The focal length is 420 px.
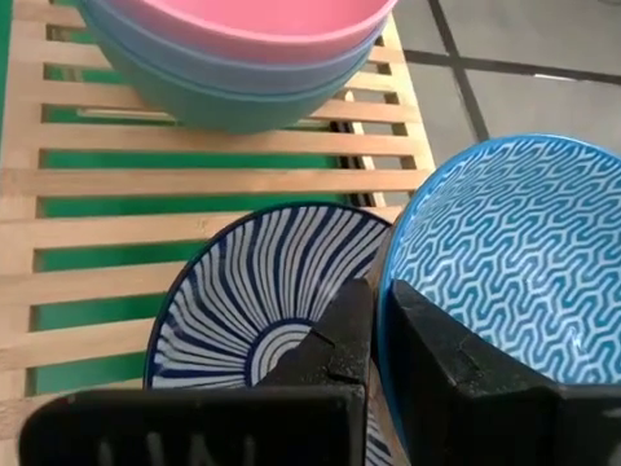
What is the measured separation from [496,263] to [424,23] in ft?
6.732

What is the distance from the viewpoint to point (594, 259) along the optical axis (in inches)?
5.63

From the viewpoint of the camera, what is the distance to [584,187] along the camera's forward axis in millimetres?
136

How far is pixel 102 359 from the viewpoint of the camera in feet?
0.670

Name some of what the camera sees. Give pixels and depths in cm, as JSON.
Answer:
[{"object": "small bowl", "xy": [556, 271], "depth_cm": 14.7}]

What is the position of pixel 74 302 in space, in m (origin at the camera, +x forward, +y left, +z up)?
(0.207, 0.110, -0.032)

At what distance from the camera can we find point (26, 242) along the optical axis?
0.210 m

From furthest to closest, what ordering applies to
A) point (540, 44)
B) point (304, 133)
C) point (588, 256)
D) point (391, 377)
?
point (540, 44) > point (304, 133) > point (588, 256) > point (391, 377)

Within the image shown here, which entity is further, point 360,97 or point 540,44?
point 540,44

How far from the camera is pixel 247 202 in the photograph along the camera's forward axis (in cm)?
26.2

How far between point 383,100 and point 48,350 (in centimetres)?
26.3

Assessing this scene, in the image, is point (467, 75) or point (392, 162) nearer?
point (392, 162)

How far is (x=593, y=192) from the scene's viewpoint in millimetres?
136

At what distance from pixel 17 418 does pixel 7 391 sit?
0.040 ft

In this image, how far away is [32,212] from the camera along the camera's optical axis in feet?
0.709

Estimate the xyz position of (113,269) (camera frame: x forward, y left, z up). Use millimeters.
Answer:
(215, 95, -18)

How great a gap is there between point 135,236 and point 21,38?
0.134m

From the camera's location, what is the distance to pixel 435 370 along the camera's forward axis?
0.218 feet
